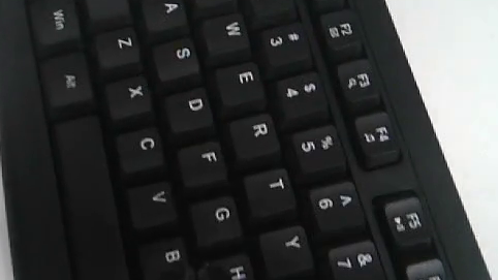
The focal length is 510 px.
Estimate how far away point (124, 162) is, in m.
0.168
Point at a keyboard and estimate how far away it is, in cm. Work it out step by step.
Location: (200, 115)
Opposite edges: (7, 207), (462, 207)
Apparent span = 462 − 7 = 455 px
Real span ≈ 14.8 cm
Distance from the camera = focal length × real span ÷ apparent span = 510 × 14.8 ÷ 455 = 16.6 cm
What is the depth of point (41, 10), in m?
0.186
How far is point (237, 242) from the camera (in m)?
0.161
